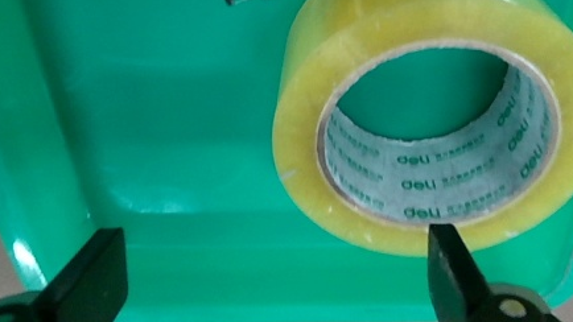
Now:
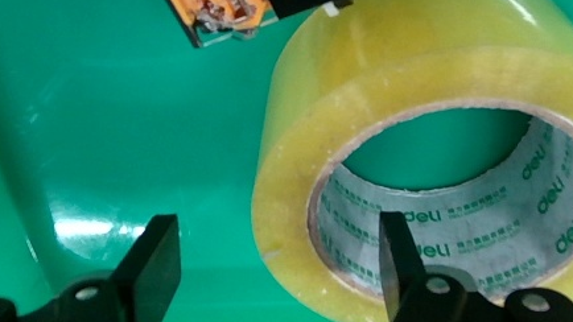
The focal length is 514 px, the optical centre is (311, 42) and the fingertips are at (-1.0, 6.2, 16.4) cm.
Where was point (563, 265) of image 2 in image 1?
[525, 188]
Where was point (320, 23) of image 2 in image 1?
out of view
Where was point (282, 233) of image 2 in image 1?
[296, 155]
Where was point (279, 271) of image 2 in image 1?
[293, 190]
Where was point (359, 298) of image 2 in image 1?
[359, 217]
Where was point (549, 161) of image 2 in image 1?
[518, 107]
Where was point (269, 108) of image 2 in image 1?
[288, 59]
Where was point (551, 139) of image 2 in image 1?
[519, 89]
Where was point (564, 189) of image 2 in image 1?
[528, 127]
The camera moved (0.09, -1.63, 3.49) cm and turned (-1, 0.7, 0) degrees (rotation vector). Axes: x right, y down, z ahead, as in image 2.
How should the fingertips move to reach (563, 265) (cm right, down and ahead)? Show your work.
Same point in image 1: (525, 188)
Lens distortion: small
Corrected for the turn = (525, 188) rotated by (1, -0.7, 0) degrees = (517, 178)
Disparity in y = 178 − 265 = -87 px
Pixels from centre = 178 − 42 = 136 px
Depth = (focal length × move down − pixels from centre × move ahead) / disparity = (514 × (-1.63) − 136 × 3.49) / (-87) = (-837.82 − 474.64) / (-87) = -1312.46 / (-87) = 15.1 cm
Right of the camera = (x − centre x) × depth / focal length = (563 − 311) × 15.1 / 514 = 7.4 cm
Down from the camera = (y − centre y) × depth / focal length = (265 − 42) × 15.1 / 514 = 6.6 cm
From the fingertips = (right, down, depth) − fingertips = (7.4, 6.6, 15.1) − (-1.0, 6.2, 16.4) = (8.4, 0.4, -1.3) cm
Between the fingers? no
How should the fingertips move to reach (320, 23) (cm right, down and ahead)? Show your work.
Same point in image 1: out of view, so can't triangulate
Depth ≈ 14.8 cm
Right of the camera = (x − centre x) × depth / focal length = (320 − 311) × 14.8 / 514 = 0.3 cm
Down from the camera = (y − centre y) × depth / focal length = (23 − 42) × 14.8 / 514 = -0.5 cm
From the fingertips = (right, down, depth) − fingertips = (0.3, -0.5, 14.8) − (-1.0, 6.2, 16.4) = (1.3, -6.7, -1.6) cm
Between the fingers? no
